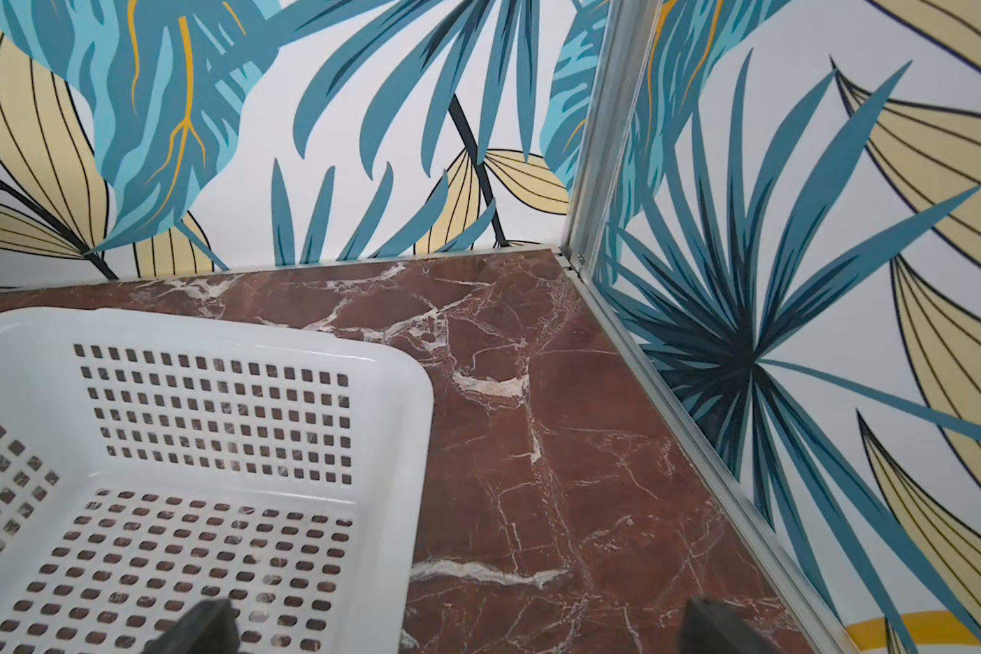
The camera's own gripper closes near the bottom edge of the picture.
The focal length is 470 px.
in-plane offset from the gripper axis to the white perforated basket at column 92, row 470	Left 23.6 centimetres, down 11.0 centimetres.
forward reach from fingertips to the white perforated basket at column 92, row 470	17.6 centimetres.
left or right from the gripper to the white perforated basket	Left.
